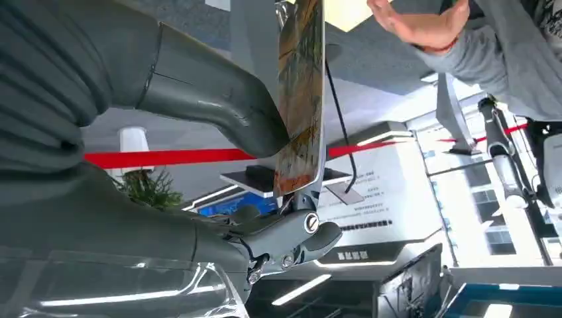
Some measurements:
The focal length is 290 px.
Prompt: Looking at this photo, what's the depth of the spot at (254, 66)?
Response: approx. 1.29 m

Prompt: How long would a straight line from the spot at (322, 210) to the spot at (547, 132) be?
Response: approx. 5.48 m

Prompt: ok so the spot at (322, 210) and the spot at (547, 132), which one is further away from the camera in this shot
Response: the spot at (322, 210)

